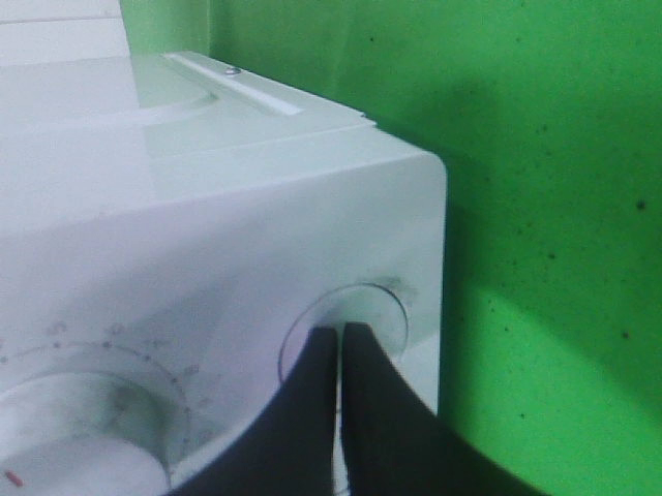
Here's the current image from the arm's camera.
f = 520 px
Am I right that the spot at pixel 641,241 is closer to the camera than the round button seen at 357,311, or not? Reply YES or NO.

YES

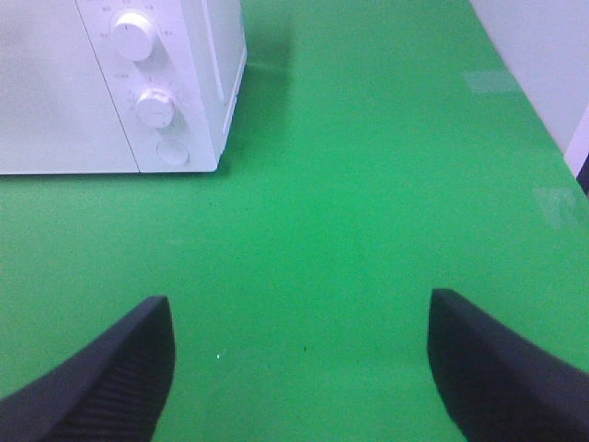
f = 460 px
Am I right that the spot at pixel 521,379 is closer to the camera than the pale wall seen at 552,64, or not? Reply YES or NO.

YES

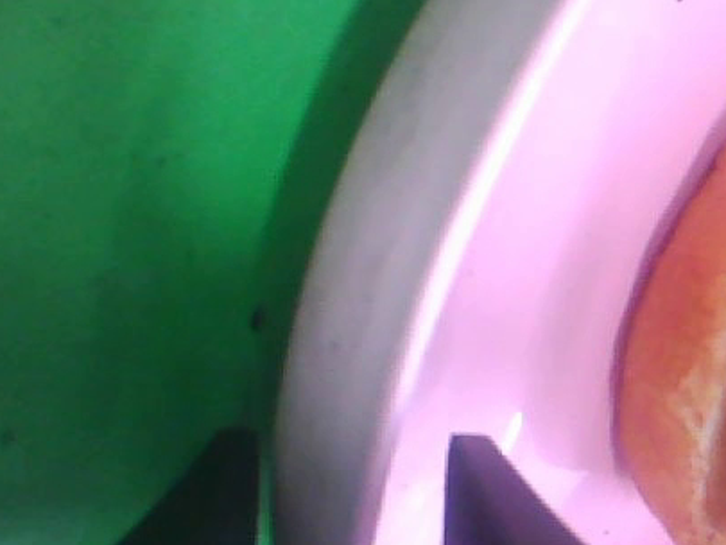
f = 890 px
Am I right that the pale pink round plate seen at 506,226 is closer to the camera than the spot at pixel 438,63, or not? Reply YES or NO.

NO

